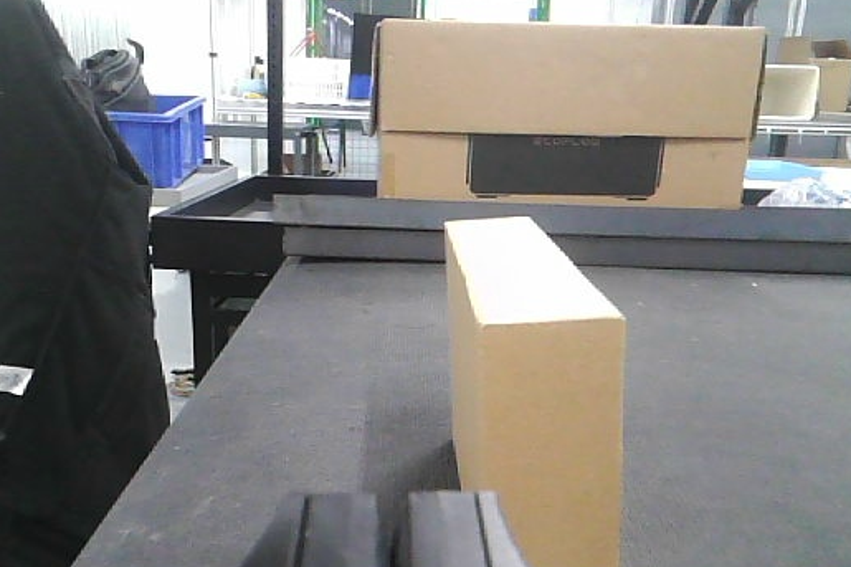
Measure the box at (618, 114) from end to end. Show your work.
Real span ≈ 46.9 cm
Opposite edges: (374, 108), (754, 118)
Span in the image = √((754 − 374)² + (118 − 108)²) = 380 px
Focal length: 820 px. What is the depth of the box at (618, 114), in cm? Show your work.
Depth = focal length × real span / span in the image = 820 × 46.9 / 380 = 101.2 cm
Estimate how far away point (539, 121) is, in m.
1.017
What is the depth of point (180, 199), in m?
1.698
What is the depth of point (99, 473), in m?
0.932
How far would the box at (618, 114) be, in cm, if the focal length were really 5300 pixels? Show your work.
Depth = focal length × real span / span in the image = 5300 × 46.9 / 380 = 654.1 cm
